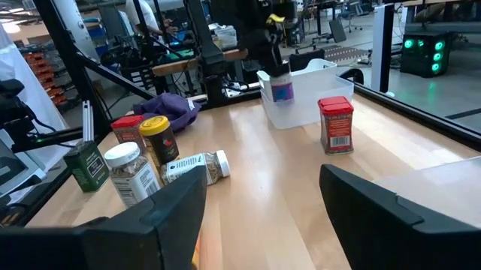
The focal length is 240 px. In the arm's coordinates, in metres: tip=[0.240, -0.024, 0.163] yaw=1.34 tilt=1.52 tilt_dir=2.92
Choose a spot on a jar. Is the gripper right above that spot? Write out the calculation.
Jar: pixel (282, 89)
Going straight down, the gripper lands: below the image
Gap right in the image ≈ 0.062 m
Gap up in the image ≈ 0.400 m
Image right, in the arm's axes = (cos(yaw), sin(yaw)) = (cos(1.34), sin(1.34)) = (0.229, 0.973)
Image up, in the arm's axes = (-sin(yaw), cos(yaw)) = (-0.973, 0.229)
Move = gap right * image right + gap up * image up = 0.062 * (0.229, 0.973) + 0.400 * (-0.973, 0.229) = (-0.375, 0.152) m
Goal = tip + move = (0.240, -0.024) + (-0.375, 0.152) = (-0.135, 0.128) m
Length of the move = sqrt((-0.375)^2 + 0.152^2) = 0.405 m
Lined up (within 0.02 m)? 0.405 >= 0.02, so no
